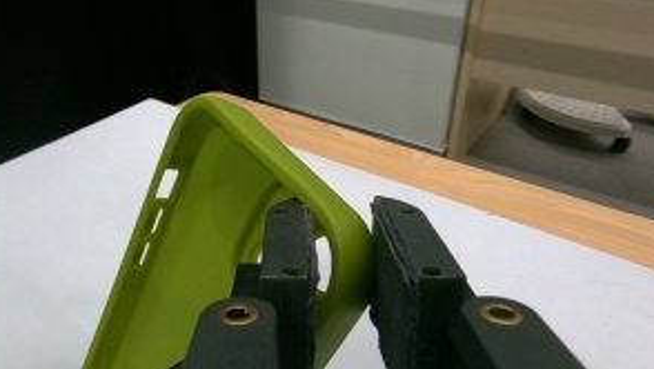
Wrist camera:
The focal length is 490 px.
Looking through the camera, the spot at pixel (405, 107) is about 158.9 cm away.
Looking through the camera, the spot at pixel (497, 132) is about 186.3 cm away.
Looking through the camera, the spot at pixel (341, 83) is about 168.8 cm away.
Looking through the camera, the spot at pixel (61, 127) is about 120.1 cm away.
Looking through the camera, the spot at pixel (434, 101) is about 152.3 cm away.
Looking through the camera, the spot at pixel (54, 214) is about 38.2 cm away.
